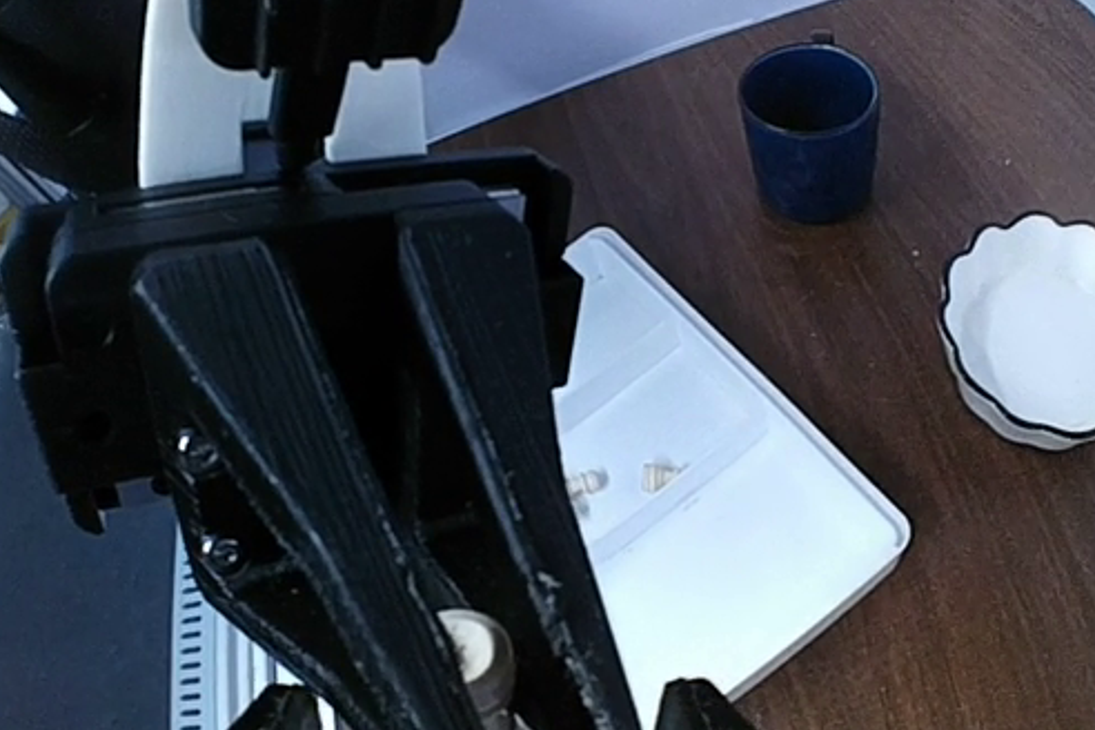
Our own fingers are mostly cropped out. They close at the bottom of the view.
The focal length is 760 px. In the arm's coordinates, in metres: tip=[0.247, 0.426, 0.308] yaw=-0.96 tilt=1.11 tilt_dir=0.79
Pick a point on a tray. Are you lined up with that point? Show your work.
Tray: at (800, 528)
Going straight down, the gripper lands at: (488, 723)
Error right in the image ≈ 0.069 m
Error up in the image ≈ 0.120 m
Image right, in the arm's axes = (cos(yaw), sin(yaw)) = (cos(-0.96), sin(-0.96)) = (0.574, -0.819)
Image up, in the arm's axes = (-sin(yaw), cos(yaw)) = (0.819, 0.574)
Move = error right · image right + error up · image up = 0.069 · (0.574, -0.819) + 0.120 · (0.819, 0.574) = (0.138, 0.012) m
Goal = tip + move = (0.247, 0.426) + (0.138, 0.012) = (0.385, 0.438) m
Length of the move = √(0.138² + 0.012²) = 0.139 m
Lined up (within 0.02 m)? 0.139 ≥ 0.02, so no
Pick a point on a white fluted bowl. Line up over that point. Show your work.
White fluted bowl: at (1056, 328)
Going straight down, the gripper lands at: (488, 723)
Error right in the image ≈ 0.249 m
Error up in the image ≈ 0.192 m
Image right, in the arm's axes = (cos(yaw), sin(yaw)) = (cos(-0.96), sin(-0.96)) = (0.574, -0.819)
Image up, in the arm's axes = (-sin(yaw), cos(yaw)) = (0.819, 0.574)
Move = error right · image right + error up · image up = 0.249 · (0.574, -0.819) + 0.192 · (0.819, 0.574) = (0.300, -0.094) m
Goal = tip + move = (0.247, 0.426) + (0.300, -0.094) = (0.547, 0.332) m
Length of the move = √(0.300² + (-0.094)²) = 0.314 m
Lined up before the move (within 0.02 m)? 0.314 ≥ 0.02, so no
